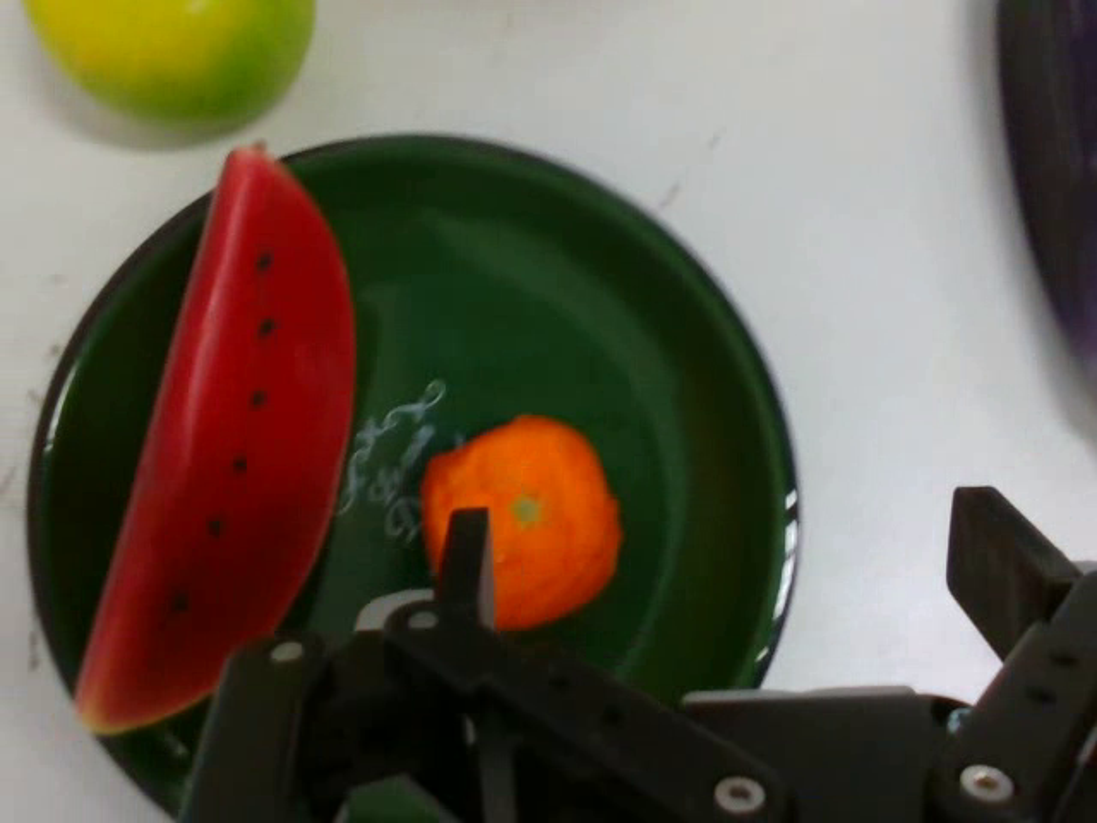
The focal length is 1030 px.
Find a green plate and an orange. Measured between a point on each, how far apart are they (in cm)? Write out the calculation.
Green plate: at (516, 290), depth ≈ 32.4 cm
Orange: at (535, 472), depth ≈ 27.8 cm
Offset in the image plane ≈ 5.5 cm
Depth offset = 32.4 - 27.8 = 4.6 cm
Straight-line distance = √(offset in the image plane² + depth offset²) = √(5.5² + 4.6²) = 7.2 cm
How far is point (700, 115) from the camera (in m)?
0.34
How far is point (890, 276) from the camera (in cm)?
33.5
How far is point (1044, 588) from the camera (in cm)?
14.7
